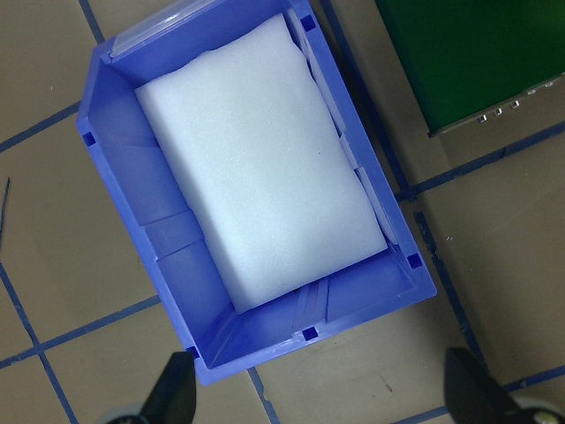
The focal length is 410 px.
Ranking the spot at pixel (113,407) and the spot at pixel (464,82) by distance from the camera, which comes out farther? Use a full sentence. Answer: Of the spot at pixel (113,407) and the spot at pixel (464,82), the more remote from the camera is the spot at pixel (113,407).
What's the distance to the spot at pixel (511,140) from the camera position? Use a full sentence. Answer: Looking through the camera, the spot at pixel (511,140) is about 40.9 centimeters away.
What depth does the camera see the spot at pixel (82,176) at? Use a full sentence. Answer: Measured from the camera, the spot at pixel (82,176) is 47.0 centimeters away.
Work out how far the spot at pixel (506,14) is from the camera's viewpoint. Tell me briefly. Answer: The depth of the spot at pixel (506,14) is 33.2 centimeters.
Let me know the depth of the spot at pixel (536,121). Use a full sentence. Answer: The distance between the lens and the spot at pixel (536,121) is 40.4 centimeters.
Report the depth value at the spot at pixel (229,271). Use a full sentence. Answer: The depth at the spot at pixel (229,271) is 42.4 centimeters.
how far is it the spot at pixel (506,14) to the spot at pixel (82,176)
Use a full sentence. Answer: The segment joining the spot at pixel (506,14) and the spot at pixel (82,176) has a length of 45.3 centimeters.
